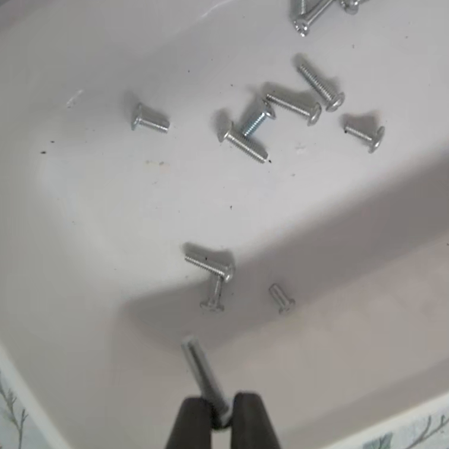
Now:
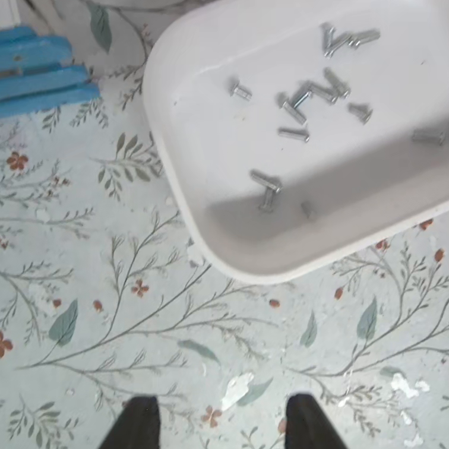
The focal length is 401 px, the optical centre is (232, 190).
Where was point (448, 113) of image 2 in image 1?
out of view
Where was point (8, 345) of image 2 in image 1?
out of view
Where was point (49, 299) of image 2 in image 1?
out of view
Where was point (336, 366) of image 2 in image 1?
out of view
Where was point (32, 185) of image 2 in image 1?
out of view
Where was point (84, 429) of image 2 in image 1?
out of view
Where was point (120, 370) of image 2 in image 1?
out of view
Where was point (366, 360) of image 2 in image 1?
out of view
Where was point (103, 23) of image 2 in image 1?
out of view
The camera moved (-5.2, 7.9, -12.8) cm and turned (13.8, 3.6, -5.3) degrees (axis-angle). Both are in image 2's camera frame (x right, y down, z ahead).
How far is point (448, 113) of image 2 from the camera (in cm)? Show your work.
In image 1: out of view, so can't triangulate
Estimated depth ≈ 31.1 cm
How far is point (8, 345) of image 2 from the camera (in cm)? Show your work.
In image 1: out of view, so can't triangulate
Estimated depth ≈ 29.2 cm
